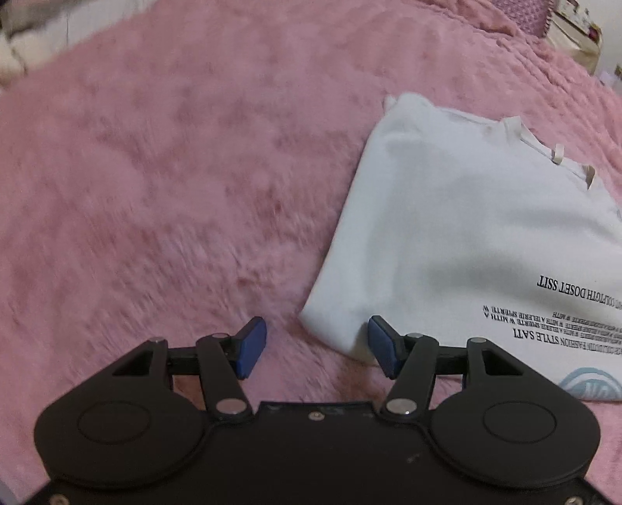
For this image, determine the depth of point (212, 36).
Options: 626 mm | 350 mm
350 mm
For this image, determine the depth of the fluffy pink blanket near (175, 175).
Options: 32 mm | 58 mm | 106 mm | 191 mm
191 mm
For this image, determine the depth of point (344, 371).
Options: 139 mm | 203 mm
139 mm
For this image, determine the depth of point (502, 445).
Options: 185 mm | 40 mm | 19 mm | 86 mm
40 mm
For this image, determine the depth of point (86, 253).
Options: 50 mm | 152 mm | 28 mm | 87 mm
152 mm
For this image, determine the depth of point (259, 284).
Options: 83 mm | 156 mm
156 mm
